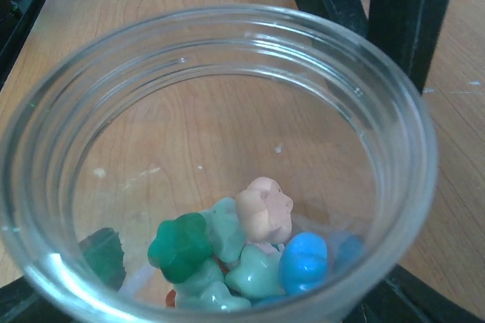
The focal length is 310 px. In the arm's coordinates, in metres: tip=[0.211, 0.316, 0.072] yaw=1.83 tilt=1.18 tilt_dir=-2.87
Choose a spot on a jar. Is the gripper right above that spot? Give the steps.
Jar: pixel (190, 103)
Going straight down, the gripper lands at: (234, 268)
Error right in the image ≈ -0.034 m
Error up in the image ≈ 0.134 m
Image right, in the arm's axes = (cos(yaw), sin(yaw)) = (cos(1.83), sin(1.83)) = (-0.256, 0.967)
Image up, in the arm's axes = (-sin(yaw), cos(yaw)) = (-0.967, -0.256)
Move = error right × image right + error up × image up = -0.034 × (-0.256, 0.967) + 0.134 × (-0.967, -0.256) = (-0.121, -0.067) m
Goal = tip + move = (0.211, 0.316) + (-0.121, -0.067) = (0.090, 0.249) m
Length of the move = √((-0.121)² + (-0.067)²) = 0.138 m
Lined up (within 0.02 m)? 0.138 ≥ 0.02, so no
